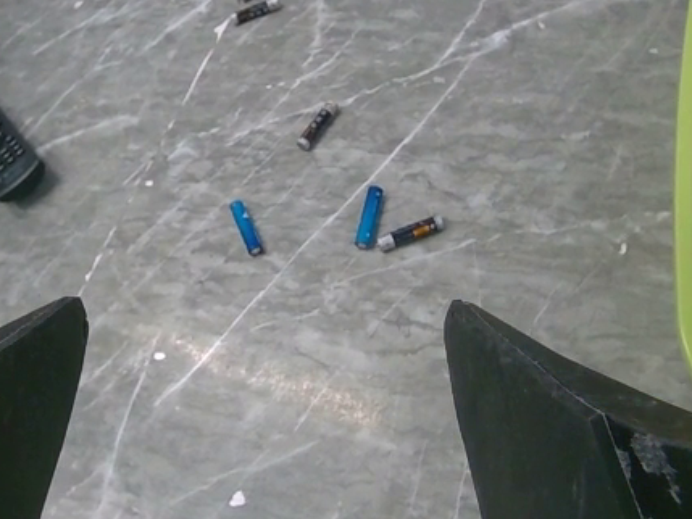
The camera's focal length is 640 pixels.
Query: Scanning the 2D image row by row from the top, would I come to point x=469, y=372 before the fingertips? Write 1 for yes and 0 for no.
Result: 0.
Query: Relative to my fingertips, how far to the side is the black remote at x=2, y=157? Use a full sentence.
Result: The lateral offset of the black remote at x=2, y=157 from the gripper fingertips is 22.8 cm to the left.
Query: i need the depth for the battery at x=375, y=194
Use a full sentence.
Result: The distance between the lens and the battery at x=375, y=194 is 42.1 cm.
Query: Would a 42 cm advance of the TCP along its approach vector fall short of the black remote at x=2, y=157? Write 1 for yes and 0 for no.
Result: 0
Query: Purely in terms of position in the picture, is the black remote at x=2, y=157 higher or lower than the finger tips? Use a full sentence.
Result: The black remote at x=2, y=157 is higher in the picture.
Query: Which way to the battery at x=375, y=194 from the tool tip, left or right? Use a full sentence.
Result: The lateral correction needed for the battery at x=375, y=194 is to the right.
